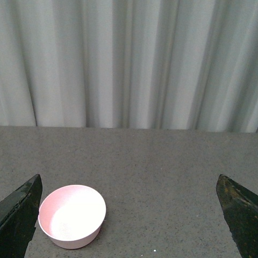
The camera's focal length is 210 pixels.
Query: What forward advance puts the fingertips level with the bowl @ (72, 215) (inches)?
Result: 8 in
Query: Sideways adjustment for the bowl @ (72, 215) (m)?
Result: 0.08 m left
